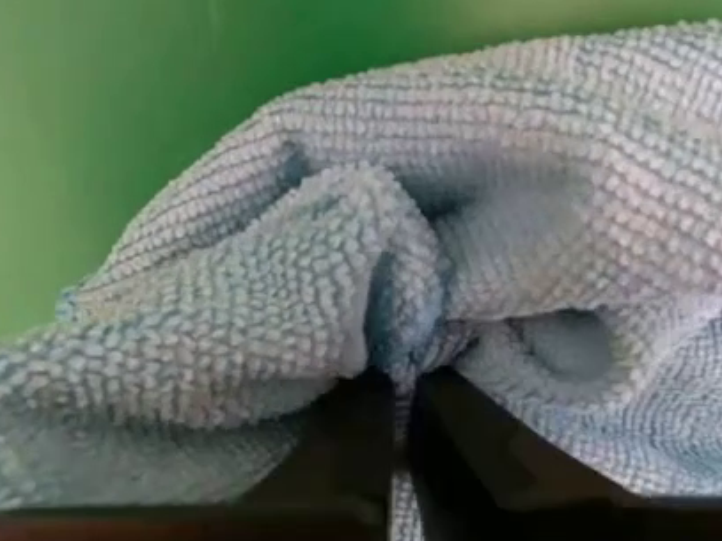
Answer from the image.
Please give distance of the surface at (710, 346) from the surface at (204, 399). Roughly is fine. Approximately 3in
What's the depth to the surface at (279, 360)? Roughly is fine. Approximately 3in
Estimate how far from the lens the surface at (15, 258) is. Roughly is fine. Approximately 4in
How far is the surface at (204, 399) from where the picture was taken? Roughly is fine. Approximately 3in
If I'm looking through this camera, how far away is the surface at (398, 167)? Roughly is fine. Approximately 3in
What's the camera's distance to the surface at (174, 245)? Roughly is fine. Approximately 3in
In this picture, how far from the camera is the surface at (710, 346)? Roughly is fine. Approximately 4in
